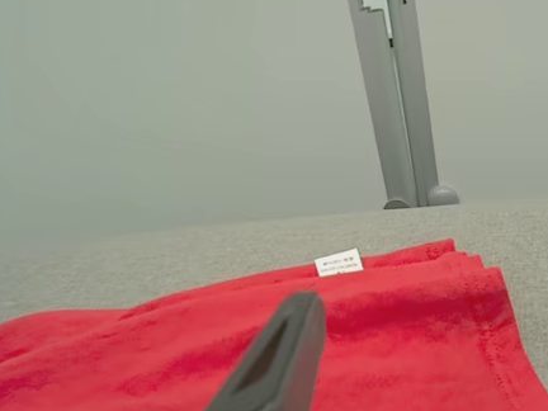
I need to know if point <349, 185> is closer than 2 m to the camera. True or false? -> true
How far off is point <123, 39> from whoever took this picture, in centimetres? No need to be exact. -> Roughly 82 cm from the viewpoint.
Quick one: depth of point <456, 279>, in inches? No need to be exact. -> About 11 in from the camera.
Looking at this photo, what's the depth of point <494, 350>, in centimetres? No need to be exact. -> Around 27 cm.
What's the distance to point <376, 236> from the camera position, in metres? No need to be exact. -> That's 0.43 m.
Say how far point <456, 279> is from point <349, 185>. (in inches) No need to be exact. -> Somewhere around 21 in.
